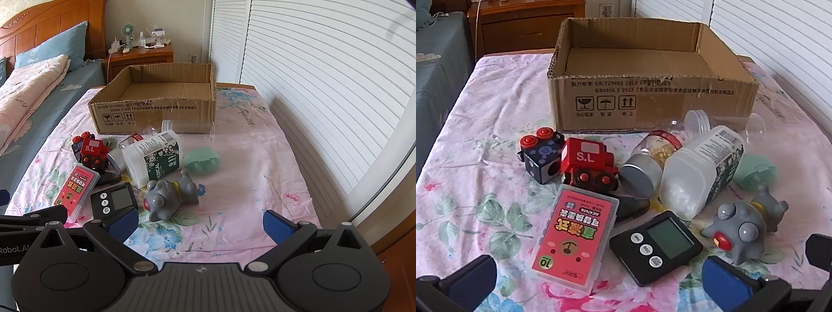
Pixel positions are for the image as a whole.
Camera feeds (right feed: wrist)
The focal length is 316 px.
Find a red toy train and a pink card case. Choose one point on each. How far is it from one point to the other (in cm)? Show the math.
Red toy train: at (589, 164), depth ≈ 28.9 cm
Pink card case: at (576, 242), depth ≈ 25.1 cm
Gap across the image ≈ 6.6 cm
Depth gap = 28.9 - 25.1 = 3.8 cm
Distance = sqrt(gap across the image^2 + depth gap^2) = sqrt(6.6^2 + 3.8^2) = 7.6 cm
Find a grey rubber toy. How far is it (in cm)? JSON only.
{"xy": [743, 225], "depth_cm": 23.9}
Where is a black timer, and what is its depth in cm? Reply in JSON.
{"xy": [654, 247], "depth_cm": 26.0}
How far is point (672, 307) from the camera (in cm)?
22.9
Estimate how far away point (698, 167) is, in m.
0.252
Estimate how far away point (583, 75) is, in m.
0.450
